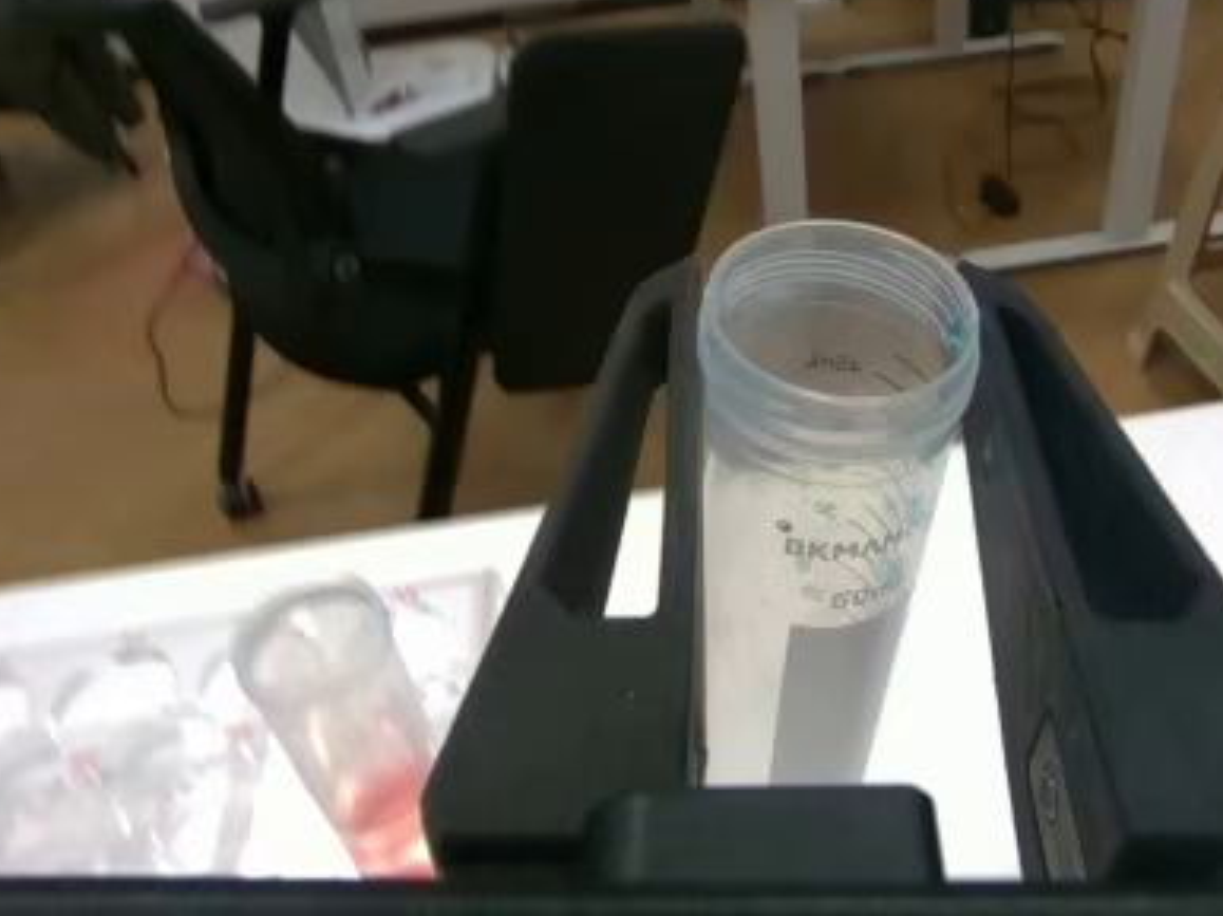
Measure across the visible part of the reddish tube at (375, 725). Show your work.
Actual size ≈ 2.8 cm
Endpoints: (289, 760), (422, 707)
Apparent size = √((422 - 289)² + (760 - 707)²) = 143 px
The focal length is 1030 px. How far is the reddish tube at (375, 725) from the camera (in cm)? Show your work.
Depth = focal length × actual size / apparent size = 1030 × 2.8 / 143 = 20.2 cm
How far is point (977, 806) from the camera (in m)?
0.287
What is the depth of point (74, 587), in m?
0.379
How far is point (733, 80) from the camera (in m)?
0.936
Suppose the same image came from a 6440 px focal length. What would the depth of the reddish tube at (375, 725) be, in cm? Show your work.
Depth = focal length × actual size / apparent size = 6440 × 2.8 / 143 = 126.1 cm
